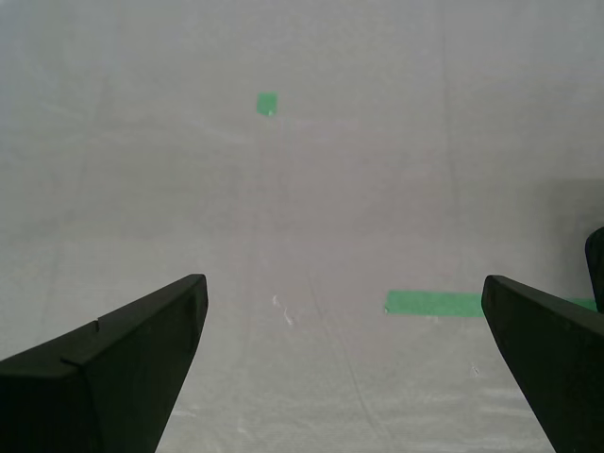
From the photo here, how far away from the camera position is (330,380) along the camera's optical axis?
28.0 centimetres

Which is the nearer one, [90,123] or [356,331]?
[356,331]

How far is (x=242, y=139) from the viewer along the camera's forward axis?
349 mm

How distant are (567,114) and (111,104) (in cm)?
44.5

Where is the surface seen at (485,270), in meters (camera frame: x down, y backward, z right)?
(0.032, -0.303, 0.144)

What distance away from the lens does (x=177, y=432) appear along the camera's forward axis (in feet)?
0.891

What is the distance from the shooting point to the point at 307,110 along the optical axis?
0.356 m

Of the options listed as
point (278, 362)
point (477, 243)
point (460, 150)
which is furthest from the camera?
point (460, 150)

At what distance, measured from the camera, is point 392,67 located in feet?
1.210

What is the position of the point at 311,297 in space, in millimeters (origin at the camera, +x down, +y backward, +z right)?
(54, -300, 1)

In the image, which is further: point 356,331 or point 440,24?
point 440,24

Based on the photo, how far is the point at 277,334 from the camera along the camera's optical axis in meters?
0.291

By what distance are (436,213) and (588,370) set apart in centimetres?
25.8

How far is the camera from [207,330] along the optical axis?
0.294 metres

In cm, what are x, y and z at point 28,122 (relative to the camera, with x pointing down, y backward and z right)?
(-11.0, -36.6, -28.3)

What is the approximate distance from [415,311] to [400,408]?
72 mm

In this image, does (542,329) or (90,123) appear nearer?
(542,329)

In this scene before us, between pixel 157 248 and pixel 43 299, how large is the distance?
0.336 feet

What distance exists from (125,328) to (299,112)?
12.45 inches

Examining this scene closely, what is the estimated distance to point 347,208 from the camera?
12.72 inches

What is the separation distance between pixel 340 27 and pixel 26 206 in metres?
0.355

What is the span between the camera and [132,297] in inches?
12.02

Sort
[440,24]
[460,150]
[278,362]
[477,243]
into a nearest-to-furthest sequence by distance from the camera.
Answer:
[278,362] → [477,243] → [460,150] → [440,24]
